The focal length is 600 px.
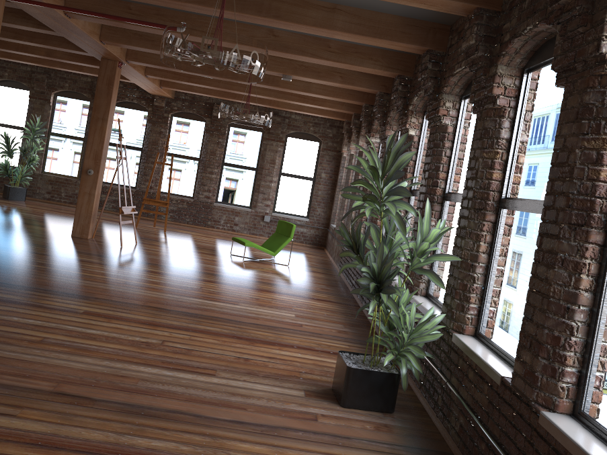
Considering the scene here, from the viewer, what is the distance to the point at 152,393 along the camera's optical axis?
13.6 feet

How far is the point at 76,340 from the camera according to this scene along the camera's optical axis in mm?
4952

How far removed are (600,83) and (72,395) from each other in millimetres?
3594

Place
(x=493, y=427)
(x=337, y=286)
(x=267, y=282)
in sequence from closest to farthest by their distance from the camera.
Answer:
1. (x=493, y=427)
2. (x=267, y=282)
3. (x=337, y=286)

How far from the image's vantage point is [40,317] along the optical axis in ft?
17.7

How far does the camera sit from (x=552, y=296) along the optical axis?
3.08 meters

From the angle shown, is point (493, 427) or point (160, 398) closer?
point (493, 427)

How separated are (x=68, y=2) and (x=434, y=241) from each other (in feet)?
17.9

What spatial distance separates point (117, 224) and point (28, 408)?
31.6 ft

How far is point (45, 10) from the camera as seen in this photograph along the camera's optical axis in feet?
22.8

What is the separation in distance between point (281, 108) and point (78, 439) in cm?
1052

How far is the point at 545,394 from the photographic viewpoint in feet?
10.0

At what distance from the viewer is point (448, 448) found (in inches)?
161

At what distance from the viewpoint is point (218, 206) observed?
594 inches

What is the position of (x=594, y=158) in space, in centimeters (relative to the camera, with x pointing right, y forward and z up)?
(145, 294, 34)

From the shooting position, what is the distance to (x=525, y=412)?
316cm

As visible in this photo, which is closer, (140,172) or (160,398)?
(160,398)

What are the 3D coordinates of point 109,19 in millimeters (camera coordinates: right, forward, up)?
(-2349, 7093, 2526)

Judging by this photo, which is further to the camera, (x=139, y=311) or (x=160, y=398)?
(x=139, y=311)

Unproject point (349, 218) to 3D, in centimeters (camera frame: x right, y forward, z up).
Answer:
(92, 1178, 18)

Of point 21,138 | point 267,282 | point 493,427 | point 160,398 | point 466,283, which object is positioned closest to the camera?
point 493,427

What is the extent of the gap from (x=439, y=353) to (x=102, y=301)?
3.56 meters

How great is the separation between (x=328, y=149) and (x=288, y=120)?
1.24m
